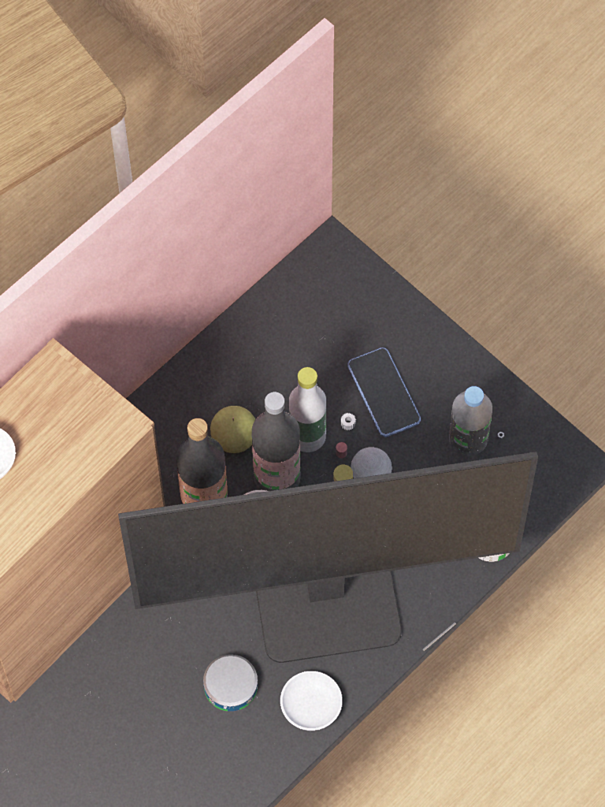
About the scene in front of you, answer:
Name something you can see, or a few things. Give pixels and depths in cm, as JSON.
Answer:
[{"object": "bottle", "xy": [201, 466], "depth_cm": 405.0}, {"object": "monitor", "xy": [328, 548], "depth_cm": 393.9}]

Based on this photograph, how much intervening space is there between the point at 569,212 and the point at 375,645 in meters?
1.370

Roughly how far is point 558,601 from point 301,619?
33.20 inches

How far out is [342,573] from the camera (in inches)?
159.28

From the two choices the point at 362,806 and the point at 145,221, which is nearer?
the point at 145,221

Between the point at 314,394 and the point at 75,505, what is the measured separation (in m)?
0.539

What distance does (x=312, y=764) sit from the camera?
4071 millimetres

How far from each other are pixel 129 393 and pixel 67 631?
468mm

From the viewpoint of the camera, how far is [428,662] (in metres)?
4.805

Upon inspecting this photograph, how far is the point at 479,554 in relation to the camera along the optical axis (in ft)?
13.339

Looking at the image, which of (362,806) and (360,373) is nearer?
(360,373)

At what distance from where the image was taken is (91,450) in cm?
377.9

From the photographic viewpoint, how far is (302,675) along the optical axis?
13.479ft

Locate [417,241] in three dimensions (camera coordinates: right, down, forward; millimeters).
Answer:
(229, -321, 5171)

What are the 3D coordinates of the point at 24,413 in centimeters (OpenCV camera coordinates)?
(-40.6, 1.4, 380.4)

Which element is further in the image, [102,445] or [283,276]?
[283,276]

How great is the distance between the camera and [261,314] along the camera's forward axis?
14.426 ft

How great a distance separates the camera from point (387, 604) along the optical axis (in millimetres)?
4169
